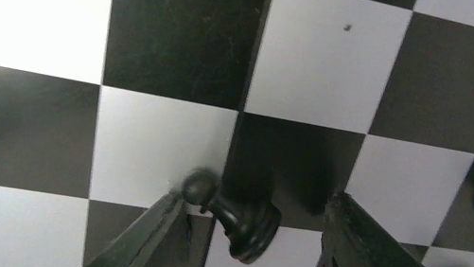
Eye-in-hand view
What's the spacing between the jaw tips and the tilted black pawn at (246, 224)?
Approx. 0.5 centimetres.
